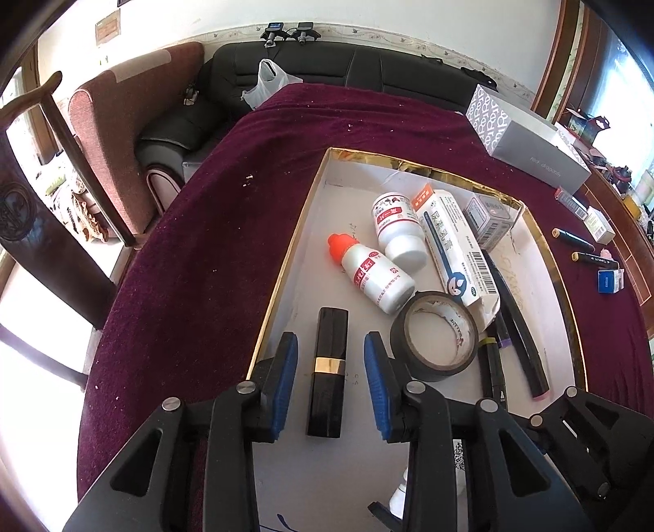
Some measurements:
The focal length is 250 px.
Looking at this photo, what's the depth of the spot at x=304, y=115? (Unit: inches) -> The spot at x=304, y=115 sits about 12.9 inches away.
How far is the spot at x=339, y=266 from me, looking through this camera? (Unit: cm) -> Maybe 17.4 centimetres.
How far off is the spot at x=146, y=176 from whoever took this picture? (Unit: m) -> Roughly 0.900 metres.
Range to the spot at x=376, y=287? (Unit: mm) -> Maybe 142 millimetres.
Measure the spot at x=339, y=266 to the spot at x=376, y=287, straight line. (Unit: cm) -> They're about 4.0 centimetres apart.
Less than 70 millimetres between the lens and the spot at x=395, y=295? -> No
